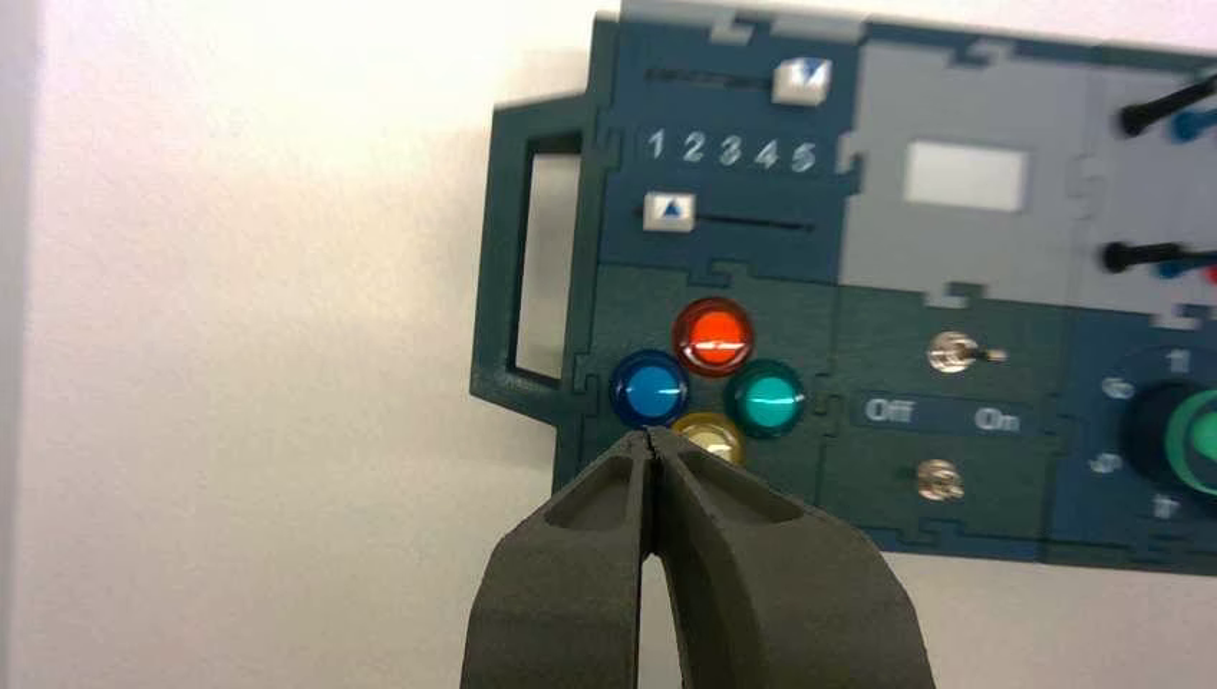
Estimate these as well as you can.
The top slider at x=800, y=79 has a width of 2.1 cm.
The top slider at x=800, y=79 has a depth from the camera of 23.7 cm.
